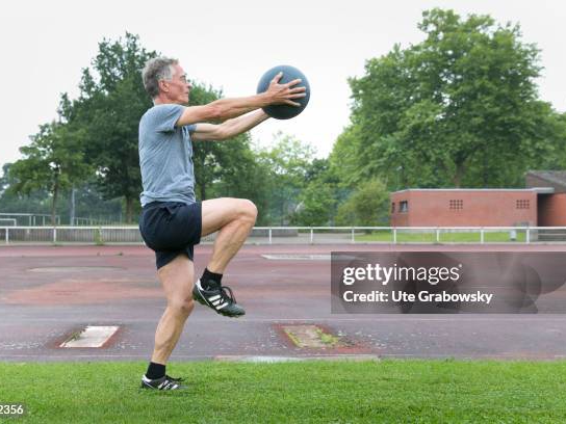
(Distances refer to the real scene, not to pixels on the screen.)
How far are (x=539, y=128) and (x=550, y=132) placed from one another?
1.19 m

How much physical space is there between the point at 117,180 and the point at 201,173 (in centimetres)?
733

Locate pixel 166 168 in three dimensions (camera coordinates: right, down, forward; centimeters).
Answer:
(-91, -34, 506)

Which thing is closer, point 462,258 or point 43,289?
point 43,289

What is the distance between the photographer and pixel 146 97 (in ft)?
168

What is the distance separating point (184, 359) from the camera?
289 inches

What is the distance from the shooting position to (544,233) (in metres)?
40.0

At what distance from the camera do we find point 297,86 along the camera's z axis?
5084mm

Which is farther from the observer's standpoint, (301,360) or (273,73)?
(301,360)

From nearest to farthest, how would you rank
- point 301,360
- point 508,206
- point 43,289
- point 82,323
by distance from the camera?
point 301,360
point 82,323
point 43,289
point 508,206

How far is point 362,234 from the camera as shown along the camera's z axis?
47.7m

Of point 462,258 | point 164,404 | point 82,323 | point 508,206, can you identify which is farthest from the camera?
point 508,206

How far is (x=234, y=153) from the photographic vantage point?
5398cm

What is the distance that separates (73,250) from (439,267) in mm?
17792

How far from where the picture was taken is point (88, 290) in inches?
579

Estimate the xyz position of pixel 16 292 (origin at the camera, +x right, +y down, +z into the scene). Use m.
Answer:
(-5.98, 1.81, 14.33)

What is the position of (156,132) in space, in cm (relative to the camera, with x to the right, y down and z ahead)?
(-99, -62, 502)

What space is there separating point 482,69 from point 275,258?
32.3m

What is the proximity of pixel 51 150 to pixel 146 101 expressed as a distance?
13094 mm

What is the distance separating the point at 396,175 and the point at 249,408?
5716cm

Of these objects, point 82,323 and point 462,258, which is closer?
point 82,323

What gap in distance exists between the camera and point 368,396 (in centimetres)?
481

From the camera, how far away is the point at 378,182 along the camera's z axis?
50.8 m
